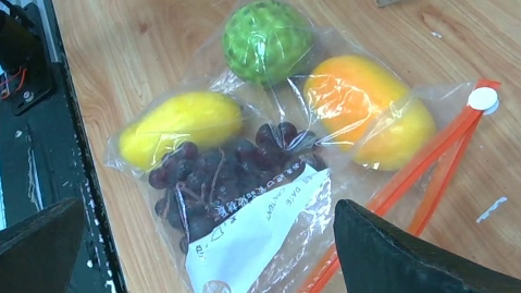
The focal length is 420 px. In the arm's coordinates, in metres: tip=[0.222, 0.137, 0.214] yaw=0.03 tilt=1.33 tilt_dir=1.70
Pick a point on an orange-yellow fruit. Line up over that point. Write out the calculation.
Orange-yellow fruit: pixel (360, 100)
Spot straight below the gripper: (296, 271)
Offset right in the image ~ 0.052 m
Offset up in the image ~ 0.118 m
Image right, in the arm's axes = (cos(yaw), sin(yaw)) = (cos(0.03), sin(0.03)) = (1.000, 0.030)
Image up, in the arm's axes = (-sin(yaw), cos(yaw)) = (-0.030, 1.000)
Move = offset right * image right + offset up * image up = 0.052 * (1.000, 0.030) + 0.118 * (-0.030, 1.000) = (0.048, 0.120) m
Goal = tip + move = (0.222, 0.137) + (0.048, 0.120) = (0.270, 0.257) m
Distance to move = sqrt(0.048**2 + 0.120**2) = 0.129 m
Lined up already (within 0.02 m)? 0.129 >= 0.02, so no
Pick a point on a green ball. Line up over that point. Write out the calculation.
Green ball: pixel (268, 37)
Spot straight below the gripper: (296, 271)
Offset right in the image ~ -0.011 m
Offset up in the image ~ 0.189 m
Image right, in the arm's axes = (cos(yaw), sin(yaw)) = (cos(0.03), sin(0.03)) = (1.000, 0.030)
Image up, in the arm's axes = (-sin(yaw), cos(yaw)) = (-0.030, 1.000)
Move = offset right * image right + offset up * image up = -0.011 * (1.000, 0.030) + 0.189 * (-0.030, 1.000) = (-0.017, 0.189) m
Goal = tip + move = (0.222, 0.137) + (-0.017, 0.189) = (0.205, 0.326) m
Distance to move = sqrt((-0.017)**2 + 0.189**2) = 0.190 m
Lined up already (within 0.02 m)? 0.190 >= 0.02, so no
